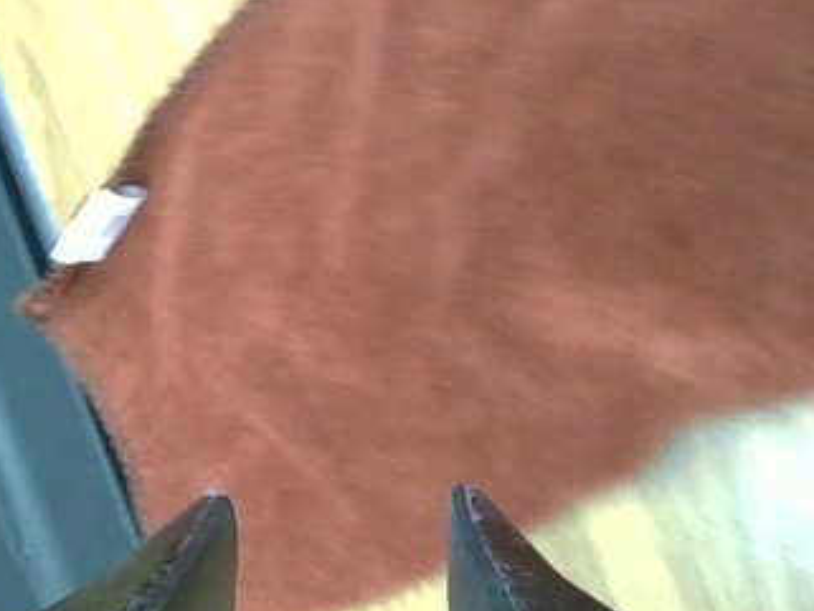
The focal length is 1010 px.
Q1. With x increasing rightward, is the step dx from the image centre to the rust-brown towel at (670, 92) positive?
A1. yes

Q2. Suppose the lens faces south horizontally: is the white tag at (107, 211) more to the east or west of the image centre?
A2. east

